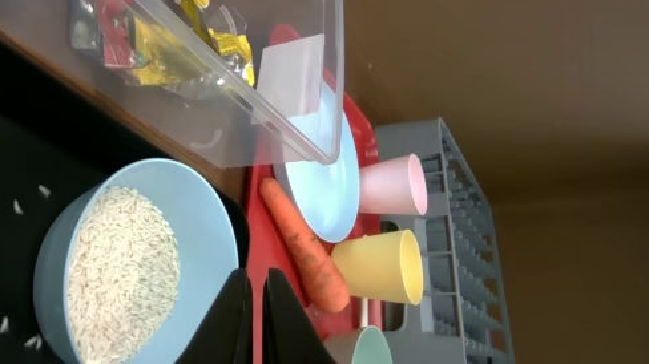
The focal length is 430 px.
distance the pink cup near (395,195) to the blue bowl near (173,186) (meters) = 0.334
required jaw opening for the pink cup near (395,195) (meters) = 0.079
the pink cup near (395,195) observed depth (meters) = 0.513
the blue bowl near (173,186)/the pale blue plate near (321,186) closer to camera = blue bowl
